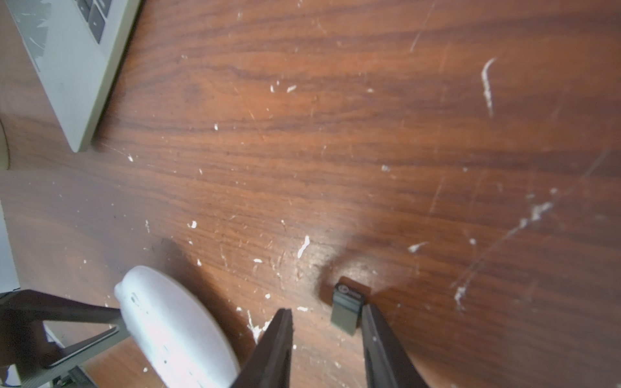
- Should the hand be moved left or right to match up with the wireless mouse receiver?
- Right
